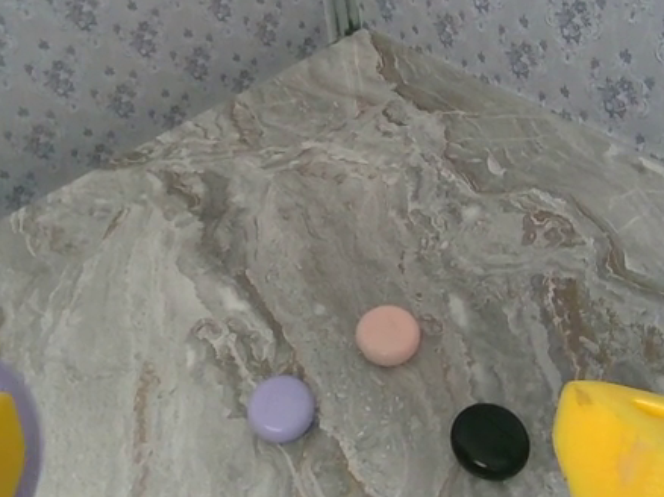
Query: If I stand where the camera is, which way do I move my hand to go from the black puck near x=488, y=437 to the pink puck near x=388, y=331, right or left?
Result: Left
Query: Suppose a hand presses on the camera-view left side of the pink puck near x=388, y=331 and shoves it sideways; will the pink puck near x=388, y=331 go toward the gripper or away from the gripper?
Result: Away from the gripper
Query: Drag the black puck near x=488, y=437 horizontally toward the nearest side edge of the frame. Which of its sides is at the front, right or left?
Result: Right
